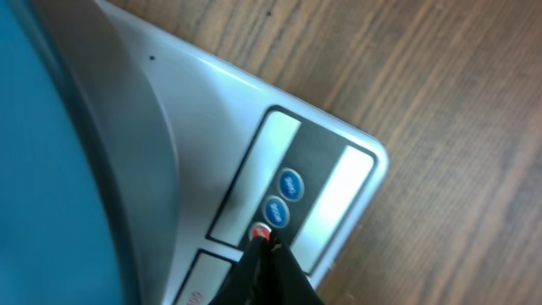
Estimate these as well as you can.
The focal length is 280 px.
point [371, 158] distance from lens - 122 millimeters
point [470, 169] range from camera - 138 millimeters
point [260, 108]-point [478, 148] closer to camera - point [260, 108]
